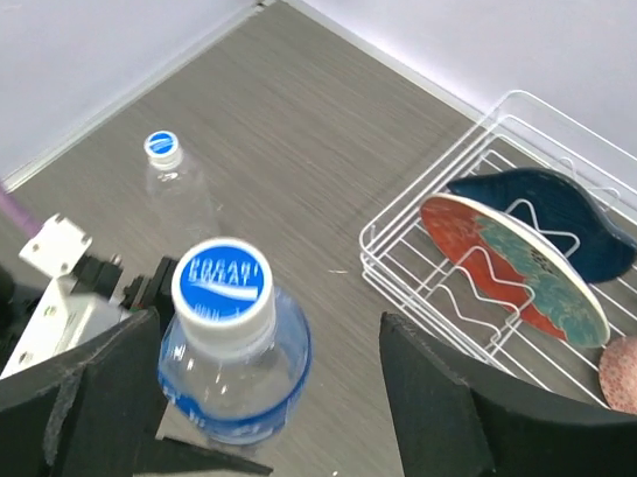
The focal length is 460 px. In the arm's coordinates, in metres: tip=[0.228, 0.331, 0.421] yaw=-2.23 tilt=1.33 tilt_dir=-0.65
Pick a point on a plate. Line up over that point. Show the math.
Plate: pixel (566, 310)
Going straight down, the gripper lands at: (267, 321)
Gap right in the picture: about 0.280 m
Gap up in the picture: about 0.111 m
Picture right, in the arm's axes = (cos(yaw), sin(yaw)) = (cos(-2.23), sin(-2.23)) = (-0.612, -0.790)
Picture up, in the arm's axes = (-sin(yaw), cos(yaw)) = (0.790, -0.612)
Move = gap right * picture right + gap up * picture up = 0.280 * (-0.612, -0.790) + 0.111 * (0.790, -0.612) = (-0.084, -0.289) m
Target = tip + move = (0.228, 0.331) + (-0.084, -0.289) = (0.144, 0.042) m
Length of the move = sqrt((-0.084)^2 + (-0.289)^2) = 0.301 m
Lined up already (within 0.02 m)? 0.301 >= 0.02, so no
